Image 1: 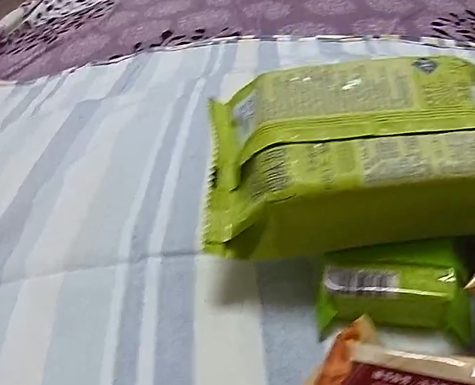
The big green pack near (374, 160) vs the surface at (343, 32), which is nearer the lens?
The big green pack near (374, 160)
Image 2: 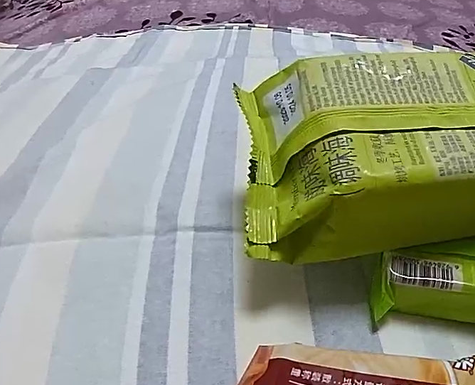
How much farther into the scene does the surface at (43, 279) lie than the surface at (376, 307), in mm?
29 mm
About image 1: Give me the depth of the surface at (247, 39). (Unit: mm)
646 mm
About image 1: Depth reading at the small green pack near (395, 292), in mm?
163 mm
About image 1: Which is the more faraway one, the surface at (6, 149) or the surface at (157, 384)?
The surface at (6, 149)
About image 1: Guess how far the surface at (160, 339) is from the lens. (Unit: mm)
191 mm
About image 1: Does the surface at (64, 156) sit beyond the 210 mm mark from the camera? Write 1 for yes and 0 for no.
1
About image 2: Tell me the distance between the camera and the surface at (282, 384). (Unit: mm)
109 mm
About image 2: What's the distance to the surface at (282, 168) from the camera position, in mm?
163 mm
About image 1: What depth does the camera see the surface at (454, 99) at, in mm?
160 mm
